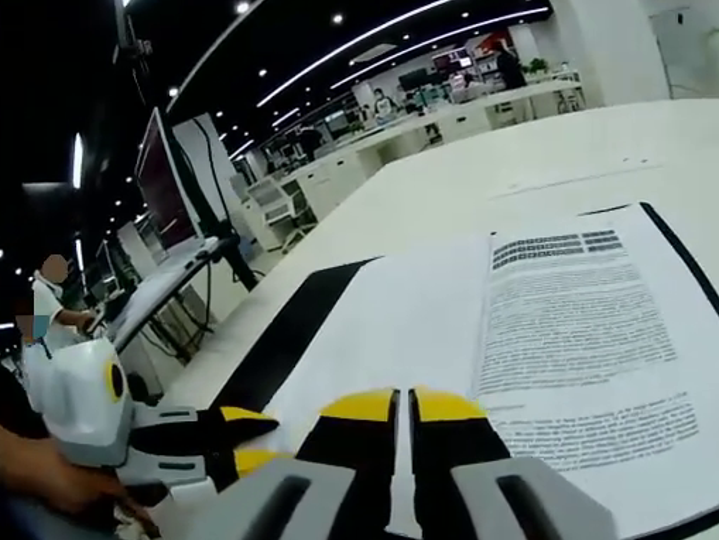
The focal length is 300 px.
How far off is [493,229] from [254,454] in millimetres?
335

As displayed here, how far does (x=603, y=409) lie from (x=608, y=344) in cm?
4.6

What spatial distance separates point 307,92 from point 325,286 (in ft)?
20.146

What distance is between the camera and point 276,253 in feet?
11.408

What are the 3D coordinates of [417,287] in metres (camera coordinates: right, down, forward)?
(0.058, 0.018, 0.297)

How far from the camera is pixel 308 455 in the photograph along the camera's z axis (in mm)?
66

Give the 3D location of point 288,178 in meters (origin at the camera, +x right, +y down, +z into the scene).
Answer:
(-0.786, -0.979, 3.087)

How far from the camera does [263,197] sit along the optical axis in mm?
3223

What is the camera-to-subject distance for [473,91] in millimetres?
3160

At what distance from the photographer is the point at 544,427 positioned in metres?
0.118

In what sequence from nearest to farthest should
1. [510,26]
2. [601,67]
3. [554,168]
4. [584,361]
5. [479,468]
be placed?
[479,468], [584,361], [554,168], [601,67], [510,26]

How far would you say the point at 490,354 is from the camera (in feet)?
0.595

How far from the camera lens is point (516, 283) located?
0.222 meters

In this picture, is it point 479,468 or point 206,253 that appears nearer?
point 479,468

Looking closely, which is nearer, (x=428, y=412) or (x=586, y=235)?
(x=428, y=412)

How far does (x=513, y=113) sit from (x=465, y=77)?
0.974m

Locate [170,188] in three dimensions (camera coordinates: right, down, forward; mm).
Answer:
(-325, -132, 418)

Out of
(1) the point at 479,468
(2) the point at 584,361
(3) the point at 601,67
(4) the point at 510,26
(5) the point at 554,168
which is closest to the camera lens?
(1) the point at 479,468

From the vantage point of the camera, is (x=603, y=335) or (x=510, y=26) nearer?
(x=603, y=335)

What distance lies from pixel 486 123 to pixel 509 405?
2256mm

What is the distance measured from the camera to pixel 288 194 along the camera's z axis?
3224 mm

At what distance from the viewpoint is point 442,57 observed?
12.654 ft

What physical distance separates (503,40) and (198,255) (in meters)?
6.977
